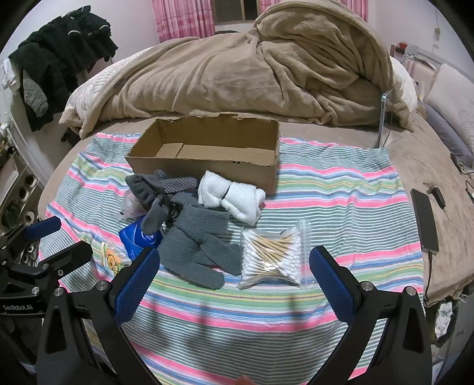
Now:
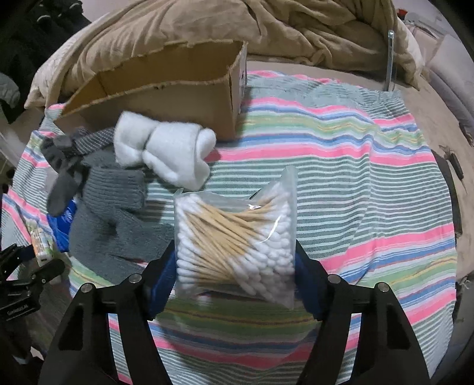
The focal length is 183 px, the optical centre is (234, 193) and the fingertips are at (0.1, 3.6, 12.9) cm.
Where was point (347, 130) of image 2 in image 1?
[341, 187]
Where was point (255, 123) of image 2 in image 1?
[284, 183]
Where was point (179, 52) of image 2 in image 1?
[231, 121]
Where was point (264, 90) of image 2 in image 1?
[288, 155]
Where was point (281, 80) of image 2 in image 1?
[299, 147]
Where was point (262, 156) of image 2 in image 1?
[289, 206]
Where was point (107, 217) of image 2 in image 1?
[198, 238]
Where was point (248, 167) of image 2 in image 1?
[281, 212]
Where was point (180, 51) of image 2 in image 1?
[232, 121]
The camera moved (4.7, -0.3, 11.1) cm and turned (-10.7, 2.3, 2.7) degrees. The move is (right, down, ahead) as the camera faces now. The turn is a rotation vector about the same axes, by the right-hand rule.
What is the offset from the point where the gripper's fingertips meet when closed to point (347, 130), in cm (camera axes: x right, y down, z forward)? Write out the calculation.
Match in image 1: (341, 187)
Lens distortion: too large to triangulate
Depth by eye ≈ 16.1 cm
Right of the camera ≈ 12.1 cm
Down from the camera ≈ -6.8 cm
From the fingertips = (right, down, depth) - fingertips = (12.1, -6.8, 16.1) - (0.1, 3.6, 12.9) = (12.0, -10.4, 3.2) cm
Is that point where the fingertips would close? no
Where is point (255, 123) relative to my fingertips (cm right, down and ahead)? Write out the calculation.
Match in image 1: (284, 183)
Lens distortion: too large to triangulate
Depth by eye ≈ 17.3 cm
Right of the camera ≈ 2.1 cm
Down from the camera ≈ -7.1 cm
From the fingertips = (right, down, depth) - fingertips = (2.1, -7.1, 17.3) - (0.1, 3.6, 12.9) = (2.0, -10.7, 4.4) cm
Is that point where the fingertips would close? no
